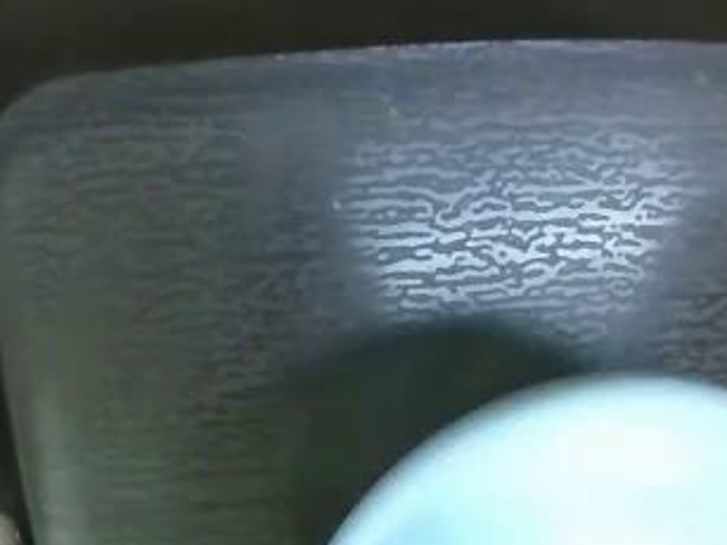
> Between the point at <155, 181> and the point at <588, 309>, which is further from where the shot was taken?
the point at <588, 309>
> Between the point at <661, 207> and the point at <202, 207>, which is further from where the shot was taken?
the point at <661, 207>
> Between the point at <370, 41> and the point at <692, 332>, which is further from where the shot was taken?
the point at <692, 332>
